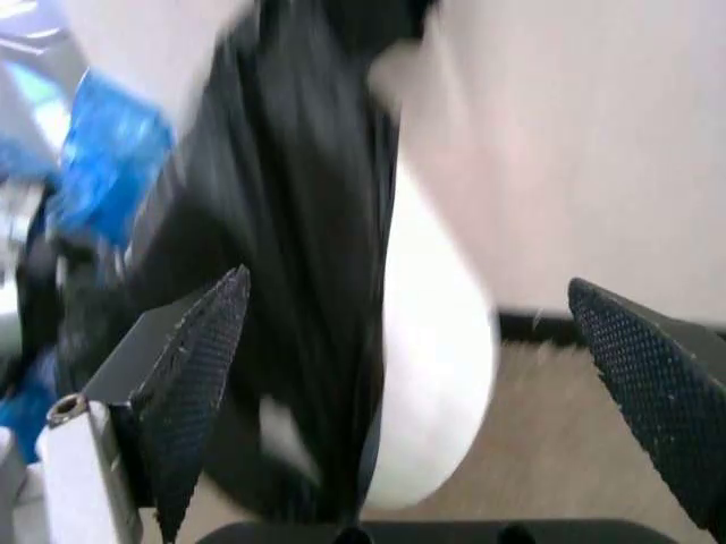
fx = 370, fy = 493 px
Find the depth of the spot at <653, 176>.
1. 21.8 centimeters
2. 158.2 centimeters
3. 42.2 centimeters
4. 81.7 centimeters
3. 42.2 centimeters
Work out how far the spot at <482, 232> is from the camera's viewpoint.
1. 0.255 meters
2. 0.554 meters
2. 0.554 meters
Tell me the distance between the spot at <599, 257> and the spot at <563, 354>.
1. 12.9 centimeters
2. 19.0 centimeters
1. 12.9 centimeters
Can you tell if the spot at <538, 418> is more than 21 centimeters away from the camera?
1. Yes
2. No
1. Yes
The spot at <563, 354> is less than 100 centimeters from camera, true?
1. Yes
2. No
1. Yes
